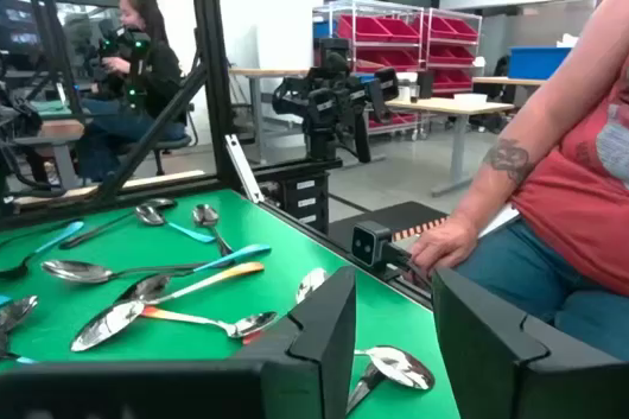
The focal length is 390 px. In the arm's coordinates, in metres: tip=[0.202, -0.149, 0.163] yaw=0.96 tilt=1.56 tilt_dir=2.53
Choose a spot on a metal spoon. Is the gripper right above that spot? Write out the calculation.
Metal spoon: pixel (399, 368)
Spot straight below the gripper: below the image
Offset right in the image: about 0.024 m
Offset up in the image: about 0.147 m
Image right, in the arm's axes = (cos(yaw), sin(yaw)) = (cos(0.96), sin(0.96)) = (0.574, 0.819)
Image up, in the arm's axes = (-sin(yaw), cos(yaw)) = (-0.819, 0.574)
Move = offset right * image right + offset up * image up = 0.024 * (0.574, 0.819) + 0.147 * (-0.819, 0.574) = (-0.107, 0.104) m
New position = tip + move = (0.202, -0.149) + (-0.107, 0.104) = (0.095, -0.045) m
Length of the move = sqrt((-0.107)^2 + 0.104^2) = 0.149 m
Lined up (within 0.02 m)? 0.149 >= 0.02, so no
